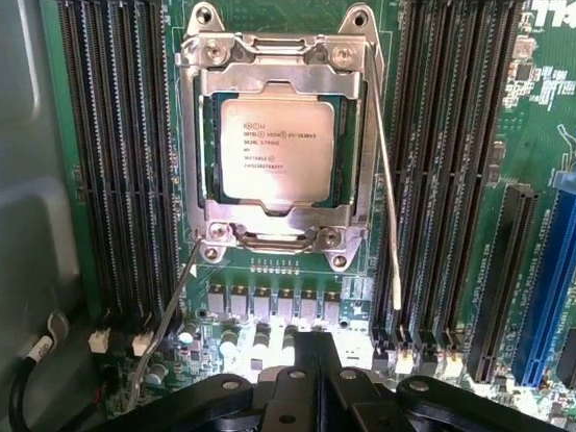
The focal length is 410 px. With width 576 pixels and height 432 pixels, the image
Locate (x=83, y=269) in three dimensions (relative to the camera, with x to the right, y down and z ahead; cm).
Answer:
(-9.5, 2.5, 18.6)

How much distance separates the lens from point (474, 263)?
174 mm

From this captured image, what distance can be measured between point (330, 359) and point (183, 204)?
9.0cm

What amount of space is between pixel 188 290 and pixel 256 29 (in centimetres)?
11.4

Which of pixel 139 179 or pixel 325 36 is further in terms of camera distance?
pixel 139 179

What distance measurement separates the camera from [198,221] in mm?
171

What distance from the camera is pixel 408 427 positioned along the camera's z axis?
0.079m

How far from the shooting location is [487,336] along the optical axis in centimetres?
17.6

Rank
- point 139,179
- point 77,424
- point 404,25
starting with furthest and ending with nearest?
1. point 77,424
2. point 139,179
3. point 404,25

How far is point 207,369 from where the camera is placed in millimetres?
201

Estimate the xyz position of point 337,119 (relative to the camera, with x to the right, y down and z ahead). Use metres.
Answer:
(0.018, -0.036, 0.153)

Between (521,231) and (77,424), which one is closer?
(521,231)

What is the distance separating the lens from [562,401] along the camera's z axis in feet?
0.634

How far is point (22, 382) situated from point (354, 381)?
133 mm

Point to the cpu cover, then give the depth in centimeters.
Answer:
(276, 75), 14.7 centimeters

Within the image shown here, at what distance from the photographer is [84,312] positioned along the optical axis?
0.191 meters

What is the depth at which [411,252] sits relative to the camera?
0.169 meters

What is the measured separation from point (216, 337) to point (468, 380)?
0.397 ft
